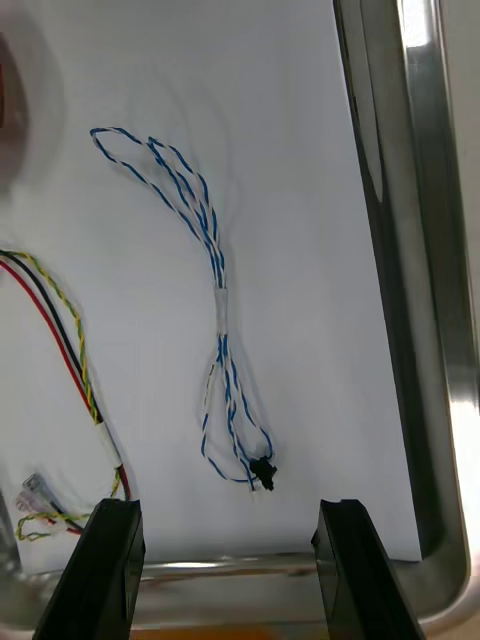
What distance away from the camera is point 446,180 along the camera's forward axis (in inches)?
4.59

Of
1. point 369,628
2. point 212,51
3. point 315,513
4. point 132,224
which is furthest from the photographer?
point 315,513

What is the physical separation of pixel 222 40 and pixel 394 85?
65 mm

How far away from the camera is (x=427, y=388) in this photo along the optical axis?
14.9cm

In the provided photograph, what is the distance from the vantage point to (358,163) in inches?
5.64

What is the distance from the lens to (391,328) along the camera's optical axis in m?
0.15

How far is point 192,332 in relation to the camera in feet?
0.56

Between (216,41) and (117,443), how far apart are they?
17.8 cm

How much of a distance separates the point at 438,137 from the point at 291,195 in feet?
0.17

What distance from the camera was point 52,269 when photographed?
0.17 m

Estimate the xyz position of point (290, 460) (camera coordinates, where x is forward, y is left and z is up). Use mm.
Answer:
(181, -27, -65)

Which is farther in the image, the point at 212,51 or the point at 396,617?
the point at 212,51

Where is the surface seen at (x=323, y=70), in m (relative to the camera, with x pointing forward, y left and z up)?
(0.138, -0.032, 0.088)

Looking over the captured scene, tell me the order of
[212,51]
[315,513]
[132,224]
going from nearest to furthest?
[212,51] < [132,224] < [315,513]

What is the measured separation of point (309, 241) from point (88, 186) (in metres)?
0.09

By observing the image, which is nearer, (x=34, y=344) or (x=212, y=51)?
(x=212, y=51)

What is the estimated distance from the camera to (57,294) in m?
0.18

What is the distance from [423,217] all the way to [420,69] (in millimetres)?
41

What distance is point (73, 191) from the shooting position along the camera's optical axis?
0.16 meters

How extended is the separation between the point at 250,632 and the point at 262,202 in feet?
0.62

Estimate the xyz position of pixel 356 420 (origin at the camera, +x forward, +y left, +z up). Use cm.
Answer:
(17.0, -5.4, -4.3)

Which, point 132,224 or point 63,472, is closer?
point 132,224

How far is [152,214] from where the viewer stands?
161 mm
